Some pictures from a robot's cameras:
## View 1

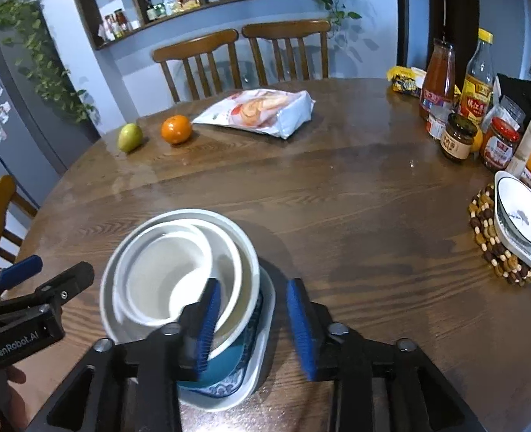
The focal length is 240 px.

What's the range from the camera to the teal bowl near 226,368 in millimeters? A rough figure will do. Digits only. 152
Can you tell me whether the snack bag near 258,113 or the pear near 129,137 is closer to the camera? snack bag
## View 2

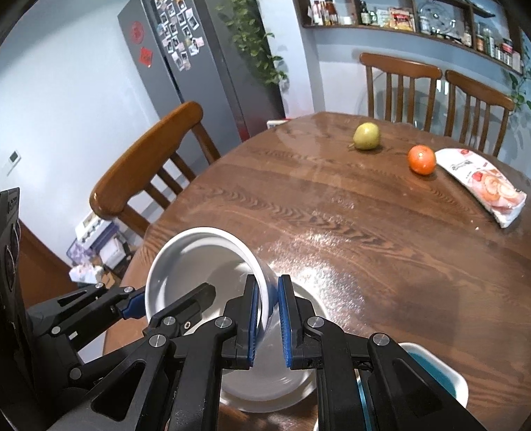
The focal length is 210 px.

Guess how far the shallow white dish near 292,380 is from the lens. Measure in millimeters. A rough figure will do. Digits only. 140
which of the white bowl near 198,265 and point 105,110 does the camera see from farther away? point 105,110
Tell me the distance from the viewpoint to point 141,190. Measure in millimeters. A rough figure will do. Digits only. 440
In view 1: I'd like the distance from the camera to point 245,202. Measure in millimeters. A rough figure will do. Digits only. 301
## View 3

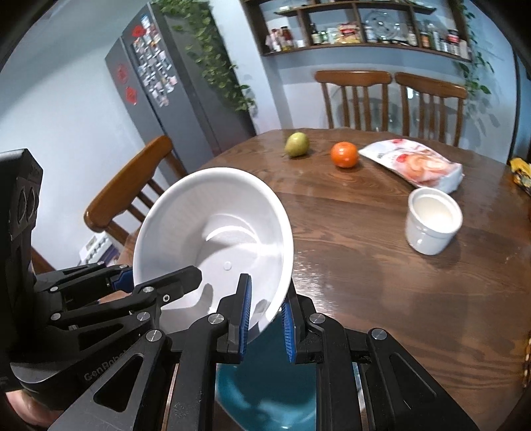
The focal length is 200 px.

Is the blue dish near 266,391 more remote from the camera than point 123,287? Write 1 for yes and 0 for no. 1
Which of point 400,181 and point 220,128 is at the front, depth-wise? point 400,181
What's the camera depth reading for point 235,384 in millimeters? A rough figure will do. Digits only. 178
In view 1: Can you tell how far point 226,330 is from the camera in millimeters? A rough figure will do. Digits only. 139
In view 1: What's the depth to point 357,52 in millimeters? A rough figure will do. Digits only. 1098
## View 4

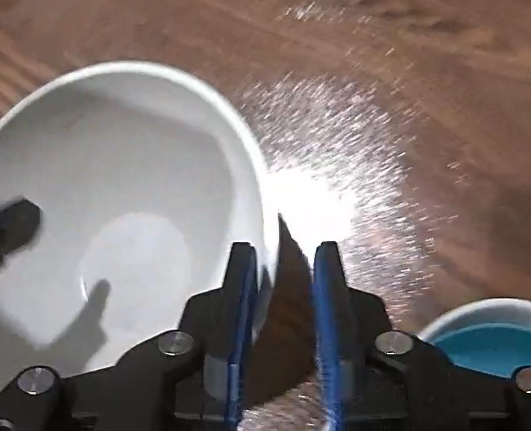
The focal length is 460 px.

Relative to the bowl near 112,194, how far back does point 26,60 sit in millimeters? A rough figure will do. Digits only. 66
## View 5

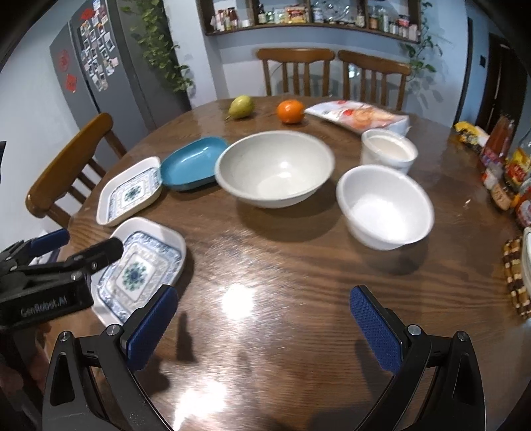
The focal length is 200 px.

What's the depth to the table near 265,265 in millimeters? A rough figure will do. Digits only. 215
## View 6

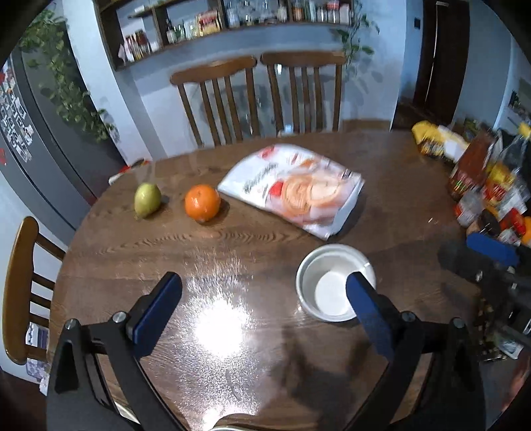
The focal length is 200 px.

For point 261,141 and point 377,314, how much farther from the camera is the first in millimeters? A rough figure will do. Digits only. 386
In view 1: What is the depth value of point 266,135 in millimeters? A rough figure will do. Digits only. 393
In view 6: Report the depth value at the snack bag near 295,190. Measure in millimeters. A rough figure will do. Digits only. 286
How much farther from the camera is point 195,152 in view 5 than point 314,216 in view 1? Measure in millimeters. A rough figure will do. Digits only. 85
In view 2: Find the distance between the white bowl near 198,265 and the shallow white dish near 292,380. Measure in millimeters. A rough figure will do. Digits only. 124
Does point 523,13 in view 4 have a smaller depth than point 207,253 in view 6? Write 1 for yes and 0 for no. 1
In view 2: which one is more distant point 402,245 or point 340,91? point 340,91
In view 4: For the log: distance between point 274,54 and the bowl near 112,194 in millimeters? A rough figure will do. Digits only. 108
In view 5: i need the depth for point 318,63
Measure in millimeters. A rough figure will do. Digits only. 910
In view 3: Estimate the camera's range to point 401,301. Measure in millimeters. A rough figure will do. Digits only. 195
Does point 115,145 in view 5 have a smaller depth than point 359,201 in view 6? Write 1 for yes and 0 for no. 0
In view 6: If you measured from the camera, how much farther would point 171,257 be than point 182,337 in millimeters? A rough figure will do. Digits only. 77
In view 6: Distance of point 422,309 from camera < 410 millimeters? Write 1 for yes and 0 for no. 1
